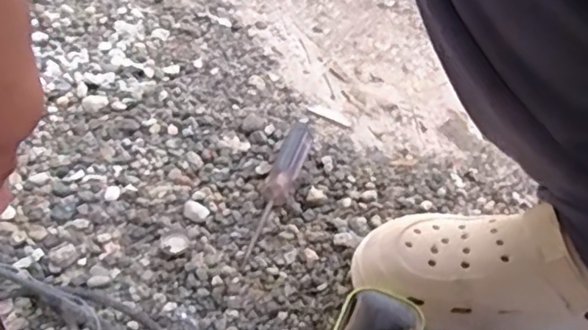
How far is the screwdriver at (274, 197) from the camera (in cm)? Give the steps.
Edges: (307, 123), (243, 268)
True span across the view ≈ 15.9 cm
Span in pixels = √((307 - 243)² + (268 - 123)²) = 158 px
Focal length ≈ 590 px
Distance from the camera = focal length · true span / span in pixels = 590 · 15.9 / 158 = 59.4 cm
